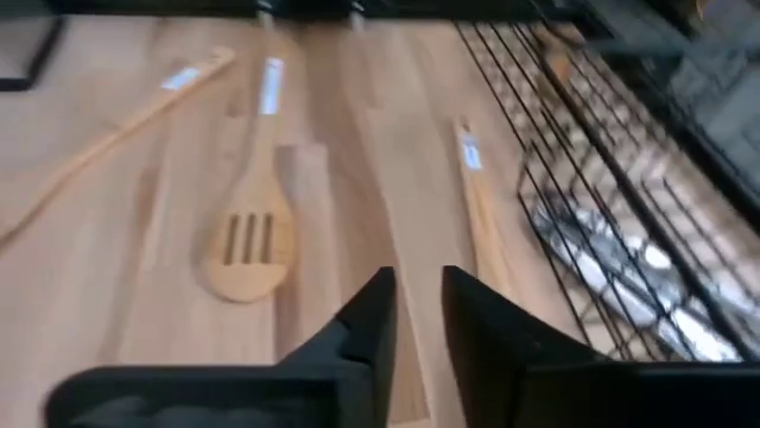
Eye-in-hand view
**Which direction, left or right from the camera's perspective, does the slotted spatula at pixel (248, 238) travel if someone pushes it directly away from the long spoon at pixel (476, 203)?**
Left

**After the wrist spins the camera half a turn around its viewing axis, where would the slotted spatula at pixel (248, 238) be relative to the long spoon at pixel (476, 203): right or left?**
Right

